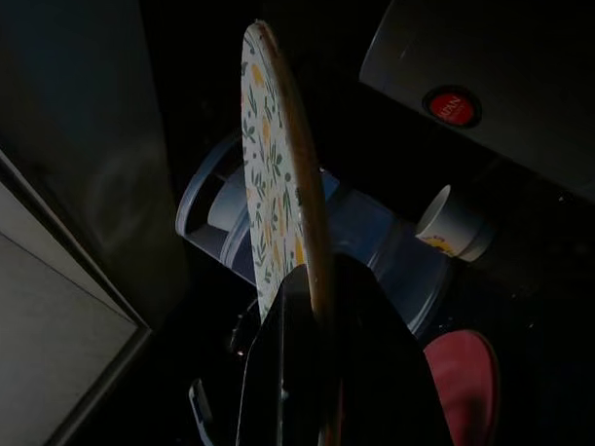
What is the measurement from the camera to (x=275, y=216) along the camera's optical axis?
0.148 meters

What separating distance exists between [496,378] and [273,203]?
0.253 m

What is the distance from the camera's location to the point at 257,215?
25.1 centimetres

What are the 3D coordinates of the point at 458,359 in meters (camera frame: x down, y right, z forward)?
(0.125, 0.146, 0.361)

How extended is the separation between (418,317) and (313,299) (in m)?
0.479

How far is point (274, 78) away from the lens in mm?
94

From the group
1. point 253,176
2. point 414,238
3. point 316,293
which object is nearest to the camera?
point 316,293

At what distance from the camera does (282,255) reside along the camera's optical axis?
0.451ft

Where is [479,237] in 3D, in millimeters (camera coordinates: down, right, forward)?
(17, 220, 477)

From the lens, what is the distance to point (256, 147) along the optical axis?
211 mm

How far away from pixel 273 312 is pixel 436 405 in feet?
0.118

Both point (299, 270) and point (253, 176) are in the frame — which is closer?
point (299, 270)

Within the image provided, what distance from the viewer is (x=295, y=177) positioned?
3.25 inches

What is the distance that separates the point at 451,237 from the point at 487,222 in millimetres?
46

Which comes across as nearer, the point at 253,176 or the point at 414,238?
the point at 253,176

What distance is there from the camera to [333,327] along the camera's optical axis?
0.244 ft

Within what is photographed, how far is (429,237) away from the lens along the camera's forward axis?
1.638ft

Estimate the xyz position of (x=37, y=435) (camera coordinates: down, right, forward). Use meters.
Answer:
(0.609, -0.745, 1.125)

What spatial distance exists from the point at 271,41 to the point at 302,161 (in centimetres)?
4.4

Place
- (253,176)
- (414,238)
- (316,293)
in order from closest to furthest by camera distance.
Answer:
1. (316,293)
2. (253,176)
3. (414,238)

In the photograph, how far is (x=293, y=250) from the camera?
113mm

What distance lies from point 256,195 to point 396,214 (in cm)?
35.8

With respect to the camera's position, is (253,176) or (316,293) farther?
(253,176)
